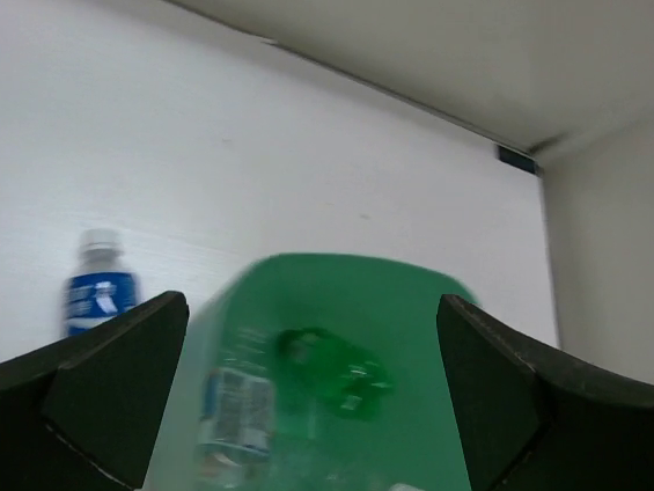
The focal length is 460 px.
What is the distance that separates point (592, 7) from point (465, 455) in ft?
2.082

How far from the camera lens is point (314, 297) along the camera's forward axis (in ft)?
1.170

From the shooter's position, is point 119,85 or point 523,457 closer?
point 523,457

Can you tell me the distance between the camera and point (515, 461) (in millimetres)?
86

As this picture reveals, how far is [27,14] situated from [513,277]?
2.411 ft

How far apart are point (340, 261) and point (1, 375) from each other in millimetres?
218

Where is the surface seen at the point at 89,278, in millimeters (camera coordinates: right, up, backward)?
(-207, -29, -394)

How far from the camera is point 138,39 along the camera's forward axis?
1.734 ft

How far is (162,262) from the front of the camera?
47.8 cm

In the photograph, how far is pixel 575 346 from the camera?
31.42 inches

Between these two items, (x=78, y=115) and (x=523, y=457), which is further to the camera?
(x=78, y=115)

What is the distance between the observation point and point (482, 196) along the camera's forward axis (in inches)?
29.68

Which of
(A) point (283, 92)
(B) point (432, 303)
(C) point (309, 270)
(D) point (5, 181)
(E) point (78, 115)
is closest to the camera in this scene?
(C) point (309, 270)

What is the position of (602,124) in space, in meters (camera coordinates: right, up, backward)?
(0.477, 0.209, -0.784)

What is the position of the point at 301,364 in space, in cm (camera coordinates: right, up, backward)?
(-2.4, -11.3, -43.3)

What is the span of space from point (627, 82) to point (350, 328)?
0.605 metres

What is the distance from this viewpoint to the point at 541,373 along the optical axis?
0.081 m

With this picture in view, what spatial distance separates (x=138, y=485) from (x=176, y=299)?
0.174 ft

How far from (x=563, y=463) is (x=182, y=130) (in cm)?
52.8

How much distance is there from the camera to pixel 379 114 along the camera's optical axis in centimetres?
68.8

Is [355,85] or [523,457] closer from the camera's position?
[523,457]

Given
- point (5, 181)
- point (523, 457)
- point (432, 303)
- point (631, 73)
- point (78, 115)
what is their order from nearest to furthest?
point (523, 457) → point (432, 303) → point (5, 181) → point (78, 115) → point (631, 73)

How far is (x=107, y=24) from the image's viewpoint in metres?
0.515
